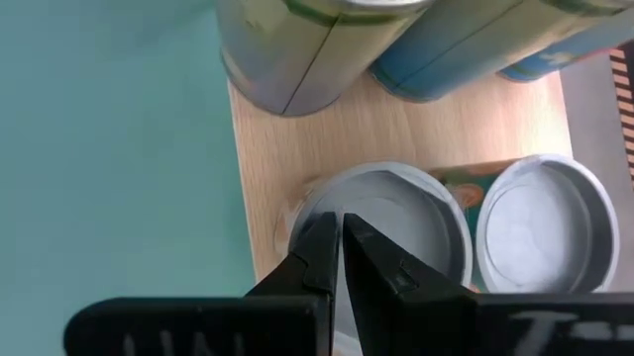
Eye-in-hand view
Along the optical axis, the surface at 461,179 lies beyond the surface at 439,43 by 0.9 inches.
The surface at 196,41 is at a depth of 11.5 inches.
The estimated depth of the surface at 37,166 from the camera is 10.3 inches.
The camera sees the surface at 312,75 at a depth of 4.3 inches.
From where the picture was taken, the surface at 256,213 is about 6.3 inches away.
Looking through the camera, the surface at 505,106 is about 7.4 inches away.
